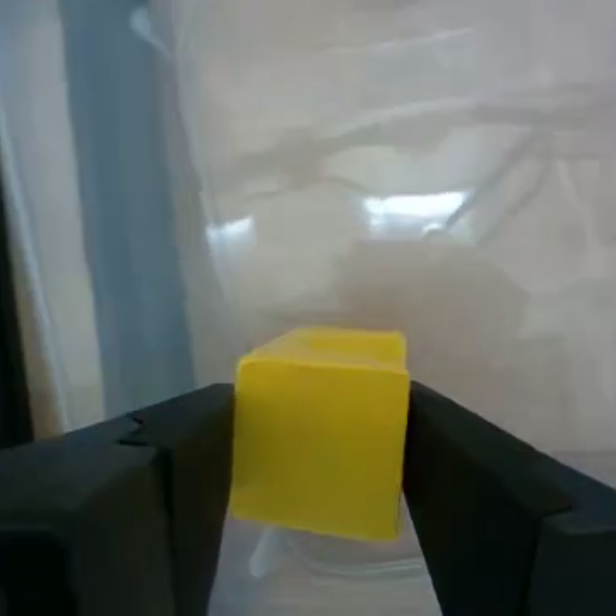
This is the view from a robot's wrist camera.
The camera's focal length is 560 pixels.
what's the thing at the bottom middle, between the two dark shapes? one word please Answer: cube
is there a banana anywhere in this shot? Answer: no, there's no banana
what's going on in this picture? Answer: a yellow cube is held between two black gripper fingers above a shiny, pale surface with a blue-grey strip on the left.
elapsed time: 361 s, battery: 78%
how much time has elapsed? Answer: 361 seconds have elapsed.
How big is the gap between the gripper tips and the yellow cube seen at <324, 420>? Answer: 0.6 in
